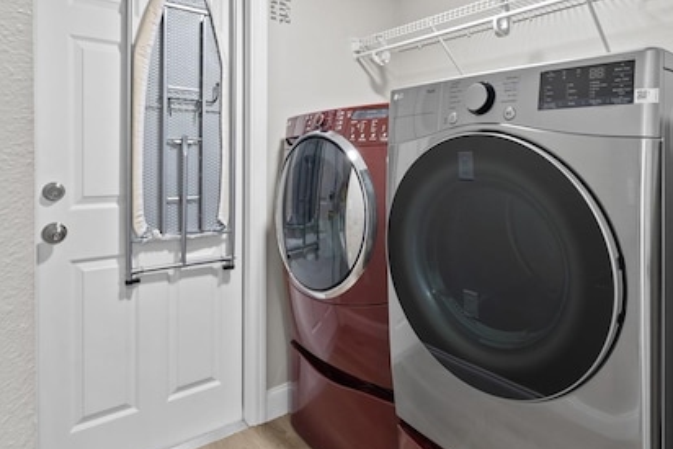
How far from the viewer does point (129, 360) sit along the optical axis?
6.64ft

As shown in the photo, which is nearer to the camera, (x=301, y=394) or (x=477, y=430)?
(x=477, y=430)

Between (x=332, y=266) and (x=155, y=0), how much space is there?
1.24 metres

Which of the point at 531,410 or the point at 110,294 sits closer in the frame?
the point at 531,410

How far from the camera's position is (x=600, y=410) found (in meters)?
1.00

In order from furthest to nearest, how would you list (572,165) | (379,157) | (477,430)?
(379,157)
(477,430)
(572,165)

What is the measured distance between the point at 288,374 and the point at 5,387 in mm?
2180

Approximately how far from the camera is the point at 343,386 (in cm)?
192

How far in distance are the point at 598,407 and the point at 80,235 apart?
1.75 m

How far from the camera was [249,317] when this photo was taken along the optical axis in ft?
7.52

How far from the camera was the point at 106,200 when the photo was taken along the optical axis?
194 cm

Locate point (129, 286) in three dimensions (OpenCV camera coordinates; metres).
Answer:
(-0.80, 0.24, 1.99)

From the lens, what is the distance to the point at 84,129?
1869 millimetres

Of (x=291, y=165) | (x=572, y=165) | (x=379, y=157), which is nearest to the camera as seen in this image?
(x=572, y=165)

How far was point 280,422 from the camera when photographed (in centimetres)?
236

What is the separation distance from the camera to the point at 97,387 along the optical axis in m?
1.95

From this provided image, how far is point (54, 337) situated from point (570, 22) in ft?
7.52

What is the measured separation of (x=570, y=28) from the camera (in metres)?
1.94

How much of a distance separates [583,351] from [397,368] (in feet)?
2.03

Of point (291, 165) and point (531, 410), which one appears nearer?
point (531, 410)

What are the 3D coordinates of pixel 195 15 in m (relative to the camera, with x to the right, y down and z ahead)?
(-0.58, -0.86, 2.08)

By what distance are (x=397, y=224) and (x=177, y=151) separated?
108cm

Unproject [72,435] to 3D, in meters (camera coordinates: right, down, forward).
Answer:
(-0.96, 0.77, 1.91)
